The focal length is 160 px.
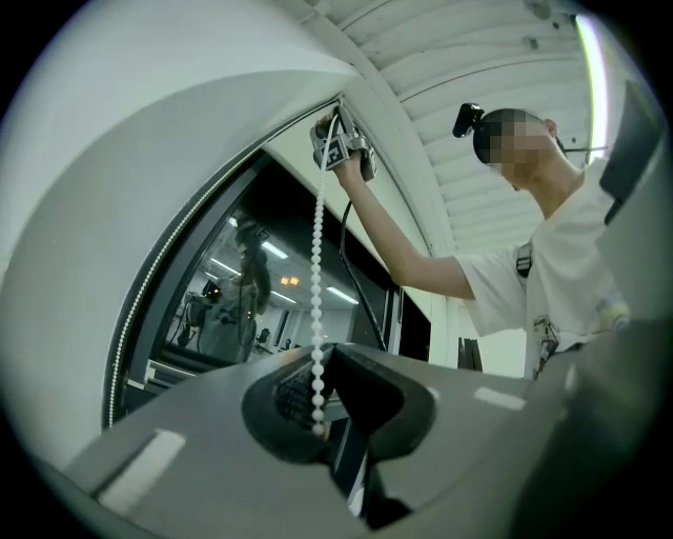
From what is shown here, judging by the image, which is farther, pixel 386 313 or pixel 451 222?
pixel 451 222

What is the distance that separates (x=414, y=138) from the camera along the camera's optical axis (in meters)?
0.928

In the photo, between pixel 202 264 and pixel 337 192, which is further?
pixel 337 192

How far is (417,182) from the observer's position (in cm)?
113.1

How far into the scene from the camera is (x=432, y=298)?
1.425m

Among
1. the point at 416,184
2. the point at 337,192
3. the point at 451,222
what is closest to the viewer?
the point at 337,192

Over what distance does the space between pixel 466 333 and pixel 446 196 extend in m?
2.325

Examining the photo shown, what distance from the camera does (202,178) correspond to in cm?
21.7

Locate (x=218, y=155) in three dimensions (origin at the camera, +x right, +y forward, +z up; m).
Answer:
(-0.231, 0.237, 0.227)

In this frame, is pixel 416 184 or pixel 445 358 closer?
pixel 416 184

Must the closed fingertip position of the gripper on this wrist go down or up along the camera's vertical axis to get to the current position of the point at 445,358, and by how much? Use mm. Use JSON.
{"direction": "down", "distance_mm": 1298}

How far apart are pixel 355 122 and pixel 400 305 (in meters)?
1.142

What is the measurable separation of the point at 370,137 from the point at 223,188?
105.5 cm

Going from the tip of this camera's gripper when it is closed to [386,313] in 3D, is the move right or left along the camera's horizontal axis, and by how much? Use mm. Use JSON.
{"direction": "right", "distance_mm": 246}

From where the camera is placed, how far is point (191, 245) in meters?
0.219

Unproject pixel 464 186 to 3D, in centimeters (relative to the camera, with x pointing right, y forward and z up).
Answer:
(129.1, 119.7, 79.8)

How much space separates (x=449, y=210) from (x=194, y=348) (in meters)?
2.131

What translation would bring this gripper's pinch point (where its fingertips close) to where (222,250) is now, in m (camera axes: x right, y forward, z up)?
(-0.223, 0.161, 0.088)

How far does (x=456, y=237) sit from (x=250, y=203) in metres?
2.306

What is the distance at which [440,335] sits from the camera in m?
1.585

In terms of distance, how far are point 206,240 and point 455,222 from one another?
2.200 m

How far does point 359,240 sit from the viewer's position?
0.565 m

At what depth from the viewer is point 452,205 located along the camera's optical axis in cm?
141.2

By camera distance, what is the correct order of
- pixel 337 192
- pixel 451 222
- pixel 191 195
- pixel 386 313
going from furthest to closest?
pixel 451 222 > pixel 386 313 > pixel 337 192 > pixel 191 195

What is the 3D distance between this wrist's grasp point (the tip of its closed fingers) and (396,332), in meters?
0.697

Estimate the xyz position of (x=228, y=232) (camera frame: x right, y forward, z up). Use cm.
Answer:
(-21.2, 28.5, 7.3)

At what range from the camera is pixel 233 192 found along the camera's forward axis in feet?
0.933
